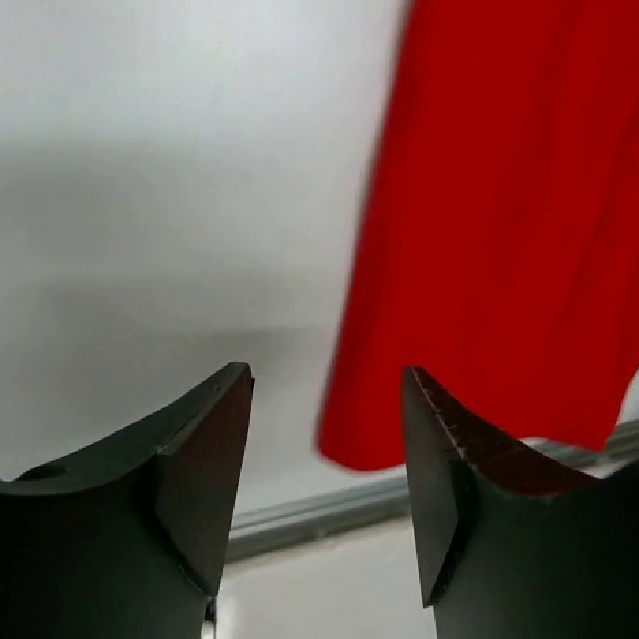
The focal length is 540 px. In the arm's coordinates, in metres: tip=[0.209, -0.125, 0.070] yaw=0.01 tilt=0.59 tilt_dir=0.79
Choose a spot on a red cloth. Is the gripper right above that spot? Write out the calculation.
Red cloth: pixel (582, 130)
Spot straight below the gripper: (259, 293)
Offset right in the image: about 0.142 m
Offset up in the image: about 0.050 m
Image right, in the arm's axes = (cos(yaw), sin(yaw)) = (cos(0.01), sin(0.01)) = (1.000, 0.010)
Image up, in the arm's axes = (-sin(yaw), cos(yaw)) = (-0.010, 1.000)
Move = offset right * image right + offset up * image up = 0.142 * (1.000, 0.010) + 0.050 * (-0.010, 1.000) = (0.141, 0.051) m
Goal = tip + move = (0.209, -0.125) + (0.141, 0.051) = (0.350, -0.074) m
Length of the move = sqrt(0.141^2 + 0.051^2) = 0.150 m
Lined up (within 0.02 m)? 0.150 >= 0.02, so no
